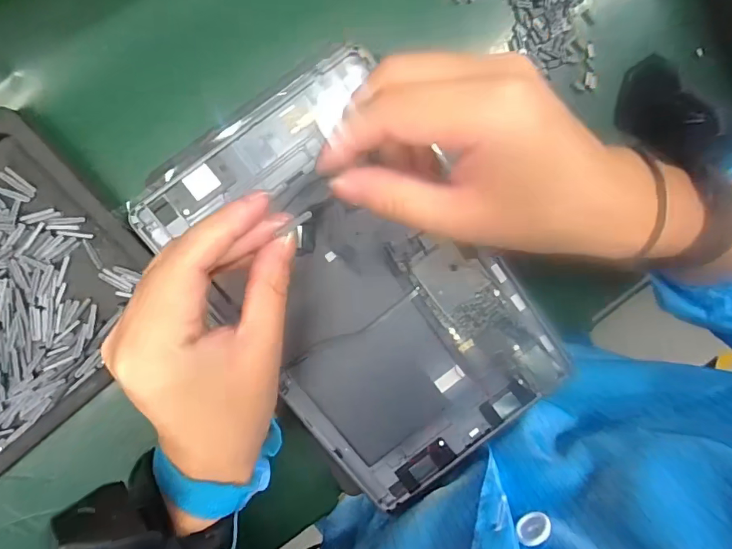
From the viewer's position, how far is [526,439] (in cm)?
29.0

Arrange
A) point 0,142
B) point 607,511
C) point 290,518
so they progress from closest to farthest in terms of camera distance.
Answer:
point 607,511, point 0,142, point 290,518

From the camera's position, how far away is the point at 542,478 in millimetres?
265

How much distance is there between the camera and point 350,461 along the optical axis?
295mm

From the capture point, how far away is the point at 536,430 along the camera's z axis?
29.5cm

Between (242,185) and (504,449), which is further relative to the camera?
(504,449)

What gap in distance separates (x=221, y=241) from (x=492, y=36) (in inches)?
9.84

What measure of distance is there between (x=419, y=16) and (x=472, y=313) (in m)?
0.20

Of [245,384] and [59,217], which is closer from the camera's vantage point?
[245,384]

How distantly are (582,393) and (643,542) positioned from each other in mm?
124

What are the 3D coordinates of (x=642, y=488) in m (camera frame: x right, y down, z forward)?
(0.140, 0.108, 0.222)

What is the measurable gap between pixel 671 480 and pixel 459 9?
0.31m

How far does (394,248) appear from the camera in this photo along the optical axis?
277mm

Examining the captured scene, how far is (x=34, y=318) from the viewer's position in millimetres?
271

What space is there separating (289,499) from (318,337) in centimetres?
12.7

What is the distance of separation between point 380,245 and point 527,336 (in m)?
0.12

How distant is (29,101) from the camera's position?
0.26 meters

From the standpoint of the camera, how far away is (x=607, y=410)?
0.29 m

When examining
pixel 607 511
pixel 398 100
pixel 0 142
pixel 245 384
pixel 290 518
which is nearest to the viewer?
pixel 398 100

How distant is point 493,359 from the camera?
0.981 ft

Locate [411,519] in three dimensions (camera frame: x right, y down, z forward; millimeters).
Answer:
(29, 152, 274)

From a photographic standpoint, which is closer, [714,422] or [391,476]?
[714,422]

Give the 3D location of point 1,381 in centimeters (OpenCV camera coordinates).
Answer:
(-22.1, 6.5, 27.1)
